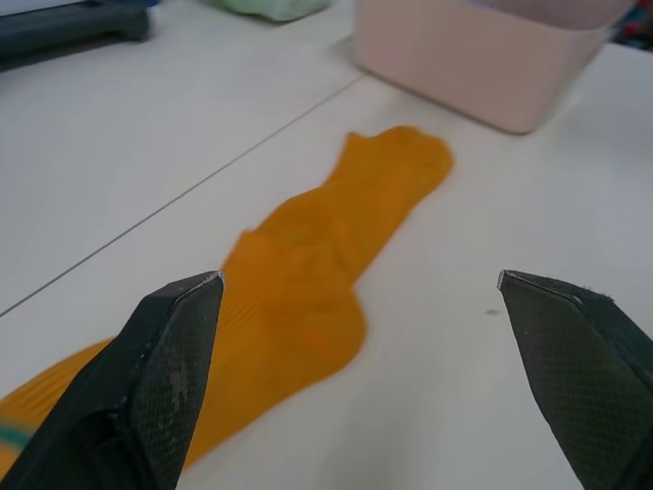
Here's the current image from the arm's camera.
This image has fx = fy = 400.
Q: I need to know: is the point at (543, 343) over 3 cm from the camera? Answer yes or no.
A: yes
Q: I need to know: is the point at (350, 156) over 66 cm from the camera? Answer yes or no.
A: no
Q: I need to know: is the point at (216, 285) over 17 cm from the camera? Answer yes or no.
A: no
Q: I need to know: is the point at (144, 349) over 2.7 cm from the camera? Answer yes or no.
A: yes
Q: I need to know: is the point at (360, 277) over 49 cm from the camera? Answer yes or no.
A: no
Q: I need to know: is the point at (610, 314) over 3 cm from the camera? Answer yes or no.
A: yes
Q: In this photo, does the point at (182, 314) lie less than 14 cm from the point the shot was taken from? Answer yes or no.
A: yes
